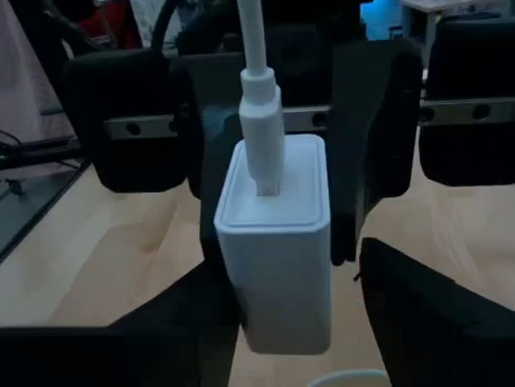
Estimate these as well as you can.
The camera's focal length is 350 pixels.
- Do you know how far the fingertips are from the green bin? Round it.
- I don't see any green bin in this image.
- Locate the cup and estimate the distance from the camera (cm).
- The camera can't see the cup from here.
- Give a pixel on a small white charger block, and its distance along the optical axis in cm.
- (276, 257), 7 centimetres
